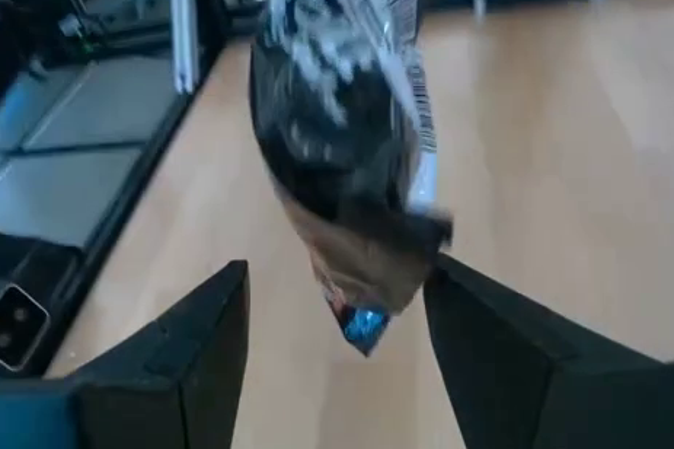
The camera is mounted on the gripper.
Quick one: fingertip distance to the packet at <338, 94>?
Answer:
approx 49 millimeters
